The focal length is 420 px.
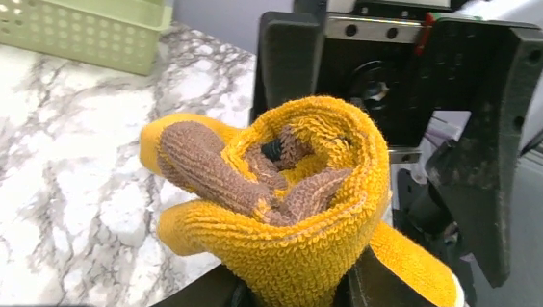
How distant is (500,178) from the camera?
0.628 ft

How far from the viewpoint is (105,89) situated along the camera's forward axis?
0.57m

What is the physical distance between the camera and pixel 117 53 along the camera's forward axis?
1.908ft

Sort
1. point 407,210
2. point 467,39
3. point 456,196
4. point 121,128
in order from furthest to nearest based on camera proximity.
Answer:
point 407,210 → point 121,128 → point 456,196 → point 467,39

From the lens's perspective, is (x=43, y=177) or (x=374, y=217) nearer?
(x=374, y=217)

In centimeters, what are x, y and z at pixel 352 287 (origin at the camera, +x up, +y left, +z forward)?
(-2.9, -1.7, 8.6)

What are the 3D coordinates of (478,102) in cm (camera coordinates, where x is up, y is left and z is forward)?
(2.7, -10.8, 20.9)

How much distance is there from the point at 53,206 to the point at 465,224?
39.1 cm

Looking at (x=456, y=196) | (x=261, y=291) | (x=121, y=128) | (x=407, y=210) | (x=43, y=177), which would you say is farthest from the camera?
(x=407, y=210)

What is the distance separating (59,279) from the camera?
0.39 m

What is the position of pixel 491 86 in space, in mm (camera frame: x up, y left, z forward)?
(34, -110, 198)

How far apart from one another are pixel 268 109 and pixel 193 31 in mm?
599

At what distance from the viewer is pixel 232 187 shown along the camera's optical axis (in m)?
0.10

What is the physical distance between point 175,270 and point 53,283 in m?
0.10

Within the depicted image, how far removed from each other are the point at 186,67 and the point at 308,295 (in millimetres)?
604

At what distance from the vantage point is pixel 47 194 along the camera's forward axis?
0.45 metres

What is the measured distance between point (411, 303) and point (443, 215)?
1.707ft

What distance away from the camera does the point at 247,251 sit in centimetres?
9.2

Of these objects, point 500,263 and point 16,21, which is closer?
point 500,263

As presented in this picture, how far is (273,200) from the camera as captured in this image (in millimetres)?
101

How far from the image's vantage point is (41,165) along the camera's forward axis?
46.7 cm

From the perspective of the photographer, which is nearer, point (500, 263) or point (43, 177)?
point (500, 263)

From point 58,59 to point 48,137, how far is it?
0.14m
